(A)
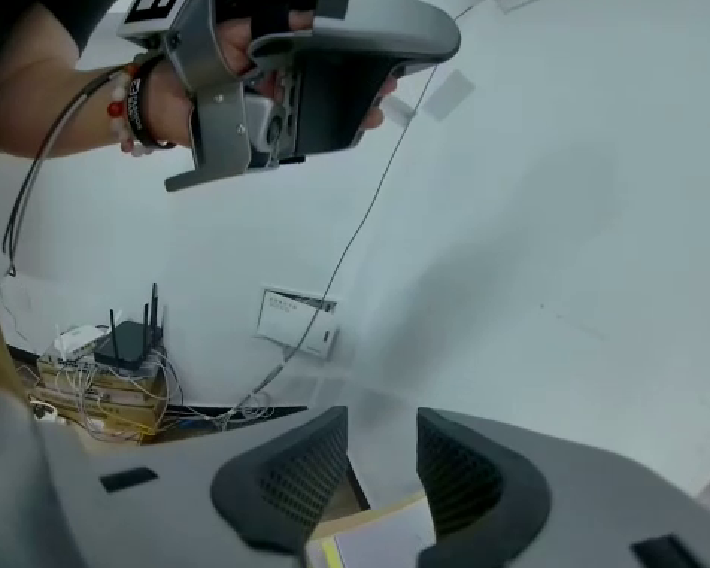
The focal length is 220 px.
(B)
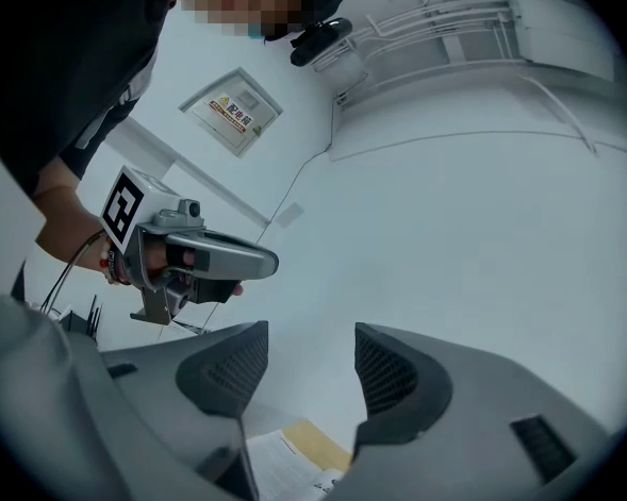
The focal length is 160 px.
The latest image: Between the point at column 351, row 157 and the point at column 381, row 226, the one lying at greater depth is the point at column 351, row 157.
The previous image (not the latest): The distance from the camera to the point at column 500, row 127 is 499 mm.
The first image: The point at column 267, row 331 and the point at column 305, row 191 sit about 536 mm from each other.
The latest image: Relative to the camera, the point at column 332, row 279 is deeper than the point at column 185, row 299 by 530 mm.
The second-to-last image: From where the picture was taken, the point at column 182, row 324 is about 744 mm away.
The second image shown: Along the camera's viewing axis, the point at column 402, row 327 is 429 mm out.
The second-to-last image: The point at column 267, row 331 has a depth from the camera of 847 mm.
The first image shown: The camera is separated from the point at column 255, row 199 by 713 mm.
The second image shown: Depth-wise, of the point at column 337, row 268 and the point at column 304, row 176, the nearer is the point at column 337, row 268.
